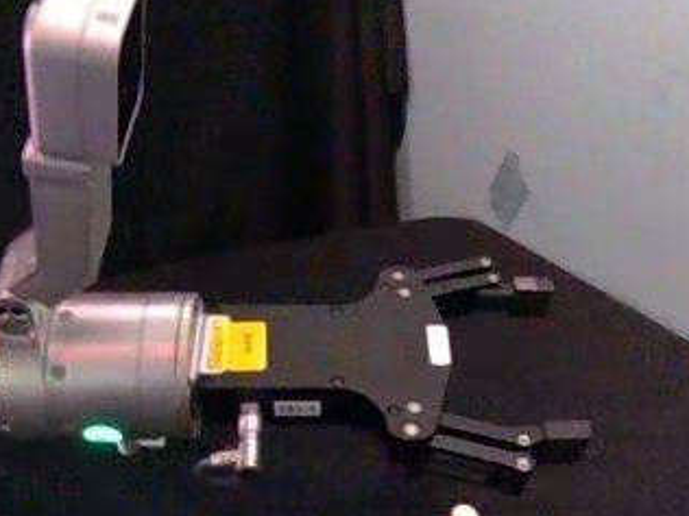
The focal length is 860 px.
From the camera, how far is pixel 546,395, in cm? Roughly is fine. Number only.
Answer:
54
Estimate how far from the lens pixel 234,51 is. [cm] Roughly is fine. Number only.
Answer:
91
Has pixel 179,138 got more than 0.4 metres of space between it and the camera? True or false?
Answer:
true
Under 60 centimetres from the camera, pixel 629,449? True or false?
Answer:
true
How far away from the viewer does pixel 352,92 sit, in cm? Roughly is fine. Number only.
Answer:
93
